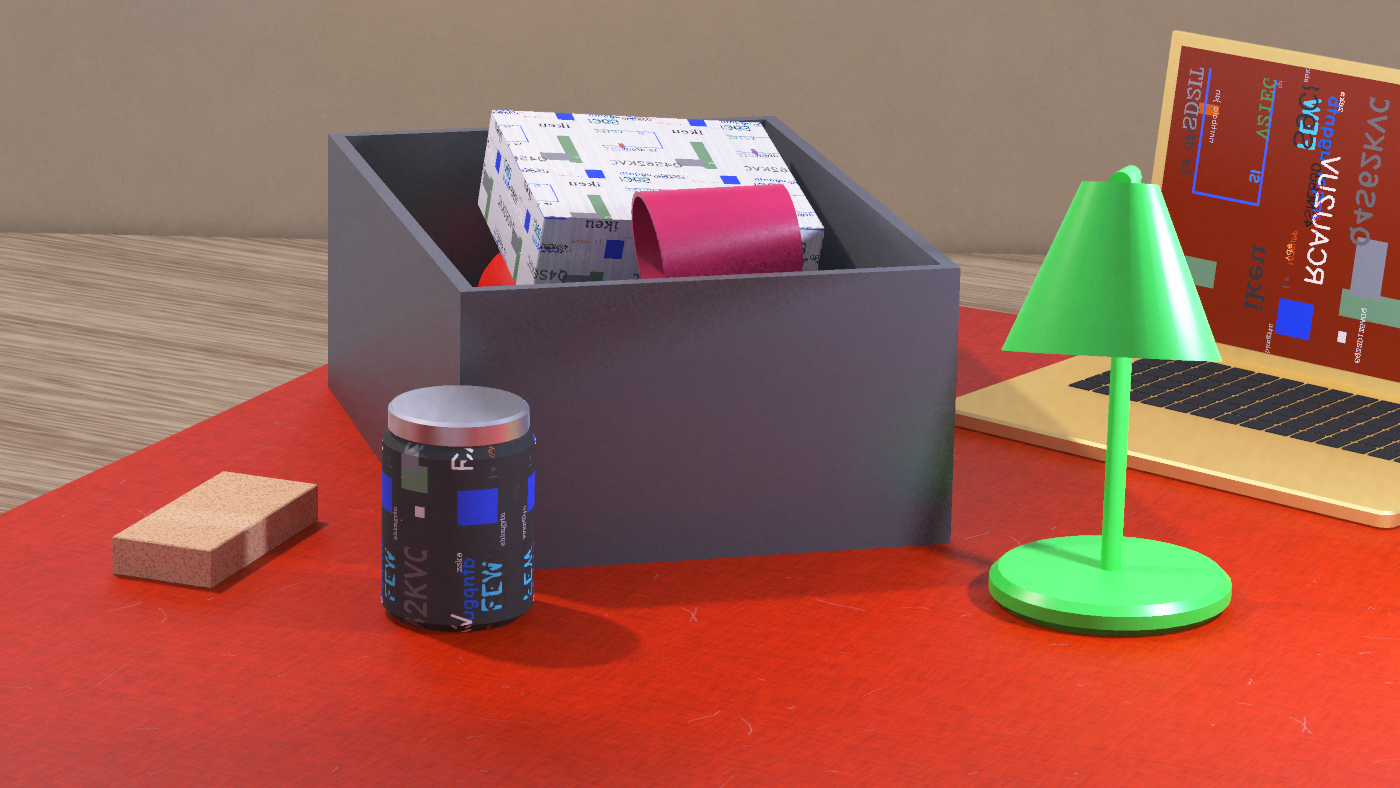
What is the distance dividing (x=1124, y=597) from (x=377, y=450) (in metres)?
0.534

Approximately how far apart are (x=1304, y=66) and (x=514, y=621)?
0.771 m

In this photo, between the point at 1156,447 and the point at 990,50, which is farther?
the point at 990,50

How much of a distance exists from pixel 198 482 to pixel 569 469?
0.928 ft

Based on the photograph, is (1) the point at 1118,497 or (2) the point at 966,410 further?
(2) the point at 966,410

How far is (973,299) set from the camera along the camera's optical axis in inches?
256.08

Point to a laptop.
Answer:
(1271,290)

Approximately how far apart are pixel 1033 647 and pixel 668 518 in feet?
0.825

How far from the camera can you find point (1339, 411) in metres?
3.212

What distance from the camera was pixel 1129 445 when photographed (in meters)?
3.132

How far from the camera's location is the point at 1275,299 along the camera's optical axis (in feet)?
10.854

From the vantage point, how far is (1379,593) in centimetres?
289.7

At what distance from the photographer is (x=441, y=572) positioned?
2781mm

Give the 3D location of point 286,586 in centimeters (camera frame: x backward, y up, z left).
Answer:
(-286.7, -11.1, 23.8)

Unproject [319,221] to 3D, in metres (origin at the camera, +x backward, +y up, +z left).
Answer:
(-6.727, 0.233, 0.514)

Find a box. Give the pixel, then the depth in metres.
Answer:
(215,529), 2.890 metres

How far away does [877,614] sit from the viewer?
284.1 centimetres

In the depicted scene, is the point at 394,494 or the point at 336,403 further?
the point at 336,403

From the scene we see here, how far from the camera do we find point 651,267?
3023mm
